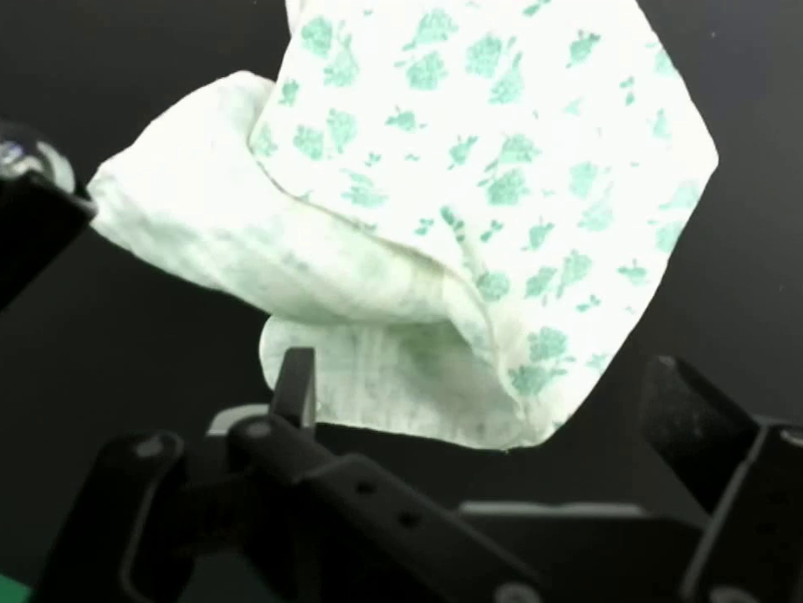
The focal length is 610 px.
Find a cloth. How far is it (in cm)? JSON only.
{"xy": [444, 212], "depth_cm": 22.1}
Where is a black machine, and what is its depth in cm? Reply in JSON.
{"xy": [344, 538], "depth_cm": 8.6}
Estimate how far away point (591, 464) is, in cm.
28.2
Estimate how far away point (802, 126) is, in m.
0.223
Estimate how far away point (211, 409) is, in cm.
29.8
